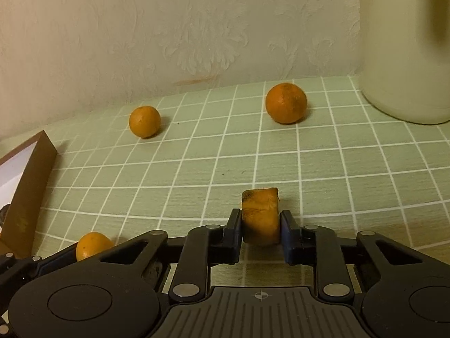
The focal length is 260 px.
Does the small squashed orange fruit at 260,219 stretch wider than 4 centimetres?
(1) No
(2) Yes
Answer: 1
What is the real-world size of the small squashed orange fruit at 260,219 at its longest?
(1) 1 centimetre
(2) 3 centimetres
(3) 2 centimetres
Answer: 2
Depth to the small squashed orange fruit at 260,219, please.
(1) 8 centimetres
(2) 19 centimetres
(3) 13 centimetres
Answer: 3
